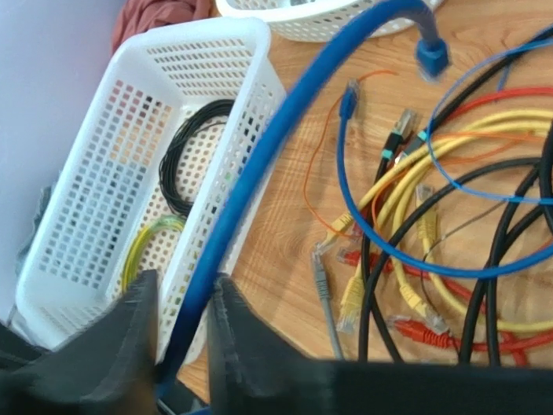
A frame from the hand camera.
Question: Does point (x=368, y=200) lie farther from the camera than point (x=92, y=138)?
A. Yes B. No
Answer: B

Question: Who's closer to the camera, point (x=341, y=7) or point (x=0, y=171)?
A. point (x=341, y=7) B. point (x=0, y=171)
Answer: A

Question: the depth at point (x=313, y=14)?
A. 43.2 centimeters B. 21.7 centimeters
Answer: A

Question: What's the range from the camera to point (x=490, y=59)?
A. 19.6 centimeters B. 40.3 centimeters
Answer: B

